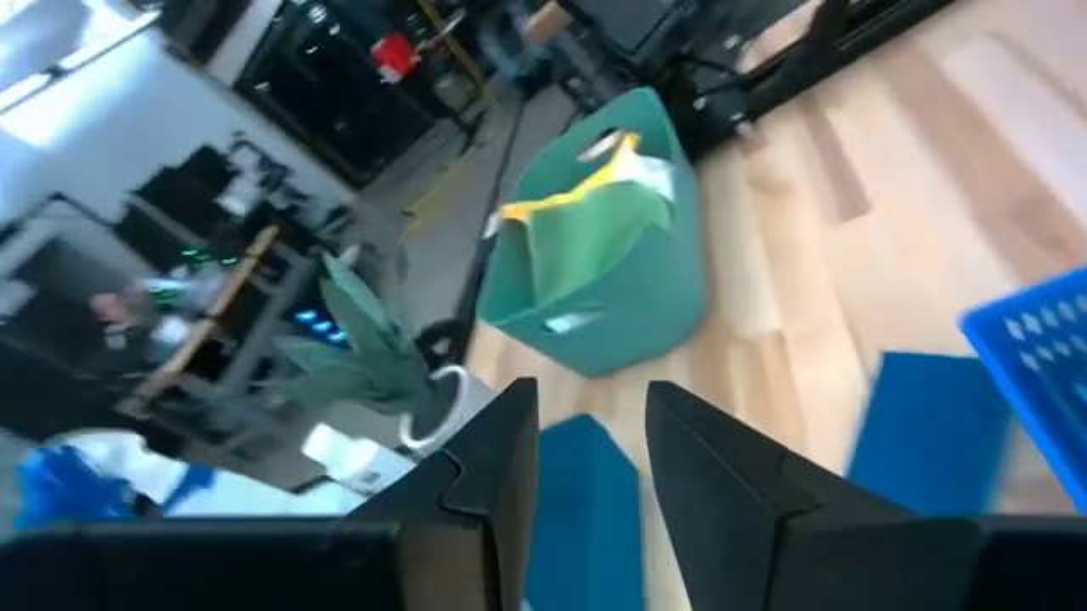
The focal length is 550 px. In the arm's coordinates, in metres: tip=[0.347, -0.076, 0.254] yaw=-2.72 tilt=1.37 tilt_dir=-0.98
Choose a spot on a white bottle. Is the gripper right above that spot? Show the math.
White bottle: at (364, 465)
Spot straight below the gripper: below the picture
Error right in the picture ≈ -0.283 m
Error up in the picture ≈ 0.198 m
Picture right, in the arm's axes = (cos(yaw), sin(yaw)) = (cos(-2.72), sin(-2.72)) = (-0.912, -0.409)
Picture up, in the arm's axes = (-sin(yaw), cos(yaw)) = (0.409, -0.912)
Move = error right * picture right + error up * picture up = -0.283 * (-0.912, -0.409) + 0.198 * (0.409, -0.912) = (0.339, -0.065) m
Target = tip + move = (0.347, -0.076) + (0.339, -0.065) = (0.686, -0.141) m
Distance to move = sqrt(0.339^2 + (-0.065)^2) = 0.345 m
Lined up (within 0.02 m)? 0.345 >= 0.02, so no
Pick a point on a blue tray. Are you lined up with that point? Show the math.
Blue tray: at (1025, 330)
Spot straight below the gripper: below the picture
Error right in the picture ≈ 0.119 m
Error up in the picture ≈ 0.137 m
Picture right, in the arm's axes = (cos(yaw), sin(yaw)) = (cos(-2.72), sin(-2.72)) = (-0.912, -0.409)
Picture up, in the arm's axes = (-sin(yaw), cos(yaw)) = (0.409, -0.912)
Move = error right * picture right + error up * picture up = 0.119 * (-0.912, -0.409) + 0.137 * (0.409, -0.912) = (-0.052, -0.174) m
Target = tip + move = (0.347, -0.076) + (-0.052, -0.174) = (0.295, -0.250) m
Distance to move = sqrt((-0.052)^2 + (-0.174)^2) = 0.182 m
Lined up (within 0.02 m)? 0.182 >= 0.02, so no
